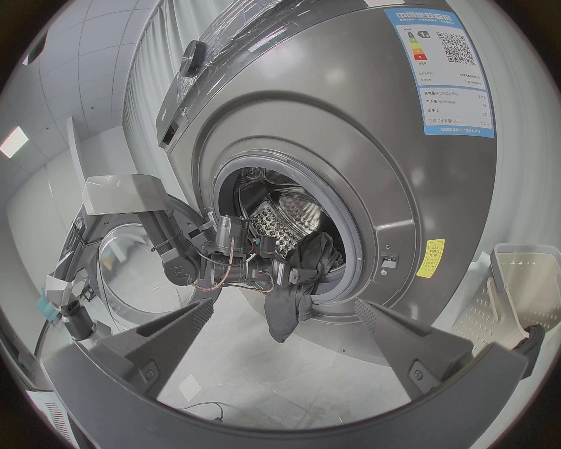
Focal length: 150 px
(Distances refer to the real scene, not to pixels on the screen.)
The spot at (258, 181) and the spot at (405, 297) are 56.6 cm apart.
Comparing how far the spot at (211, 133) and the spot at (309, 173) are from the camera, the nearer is the spot at (309, 173).
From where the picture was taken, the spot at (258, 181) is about 58.3 cm away.
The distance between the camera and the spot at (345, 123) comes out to 11.3 cm.
